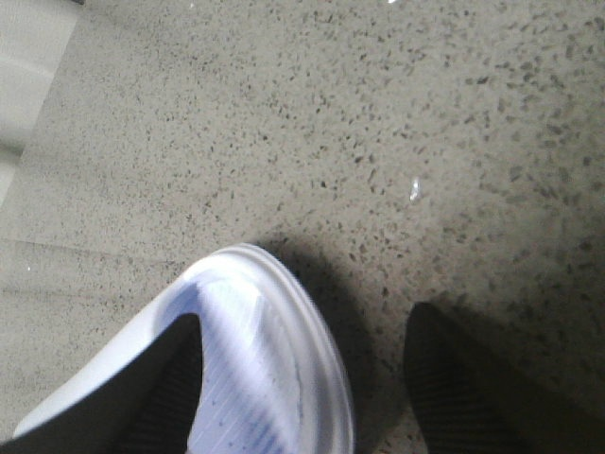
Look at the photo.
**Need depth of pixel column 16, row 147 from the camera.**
Looking through the camera, pixel column 16, row 147 is about 18.9 inches away.

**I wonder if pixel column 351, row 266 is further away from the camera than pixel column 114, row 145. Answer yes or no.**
no

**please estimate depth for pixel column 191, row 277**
The distance from the camera to pixel column 191, row 277 comes out to 6.6 inches.

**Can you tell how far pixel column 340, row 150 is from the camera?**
Judging by eye, pixel column 340, row 150 is 6.4 inches from the camera.

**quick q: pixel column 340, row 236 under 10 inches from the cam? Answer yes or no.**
yes

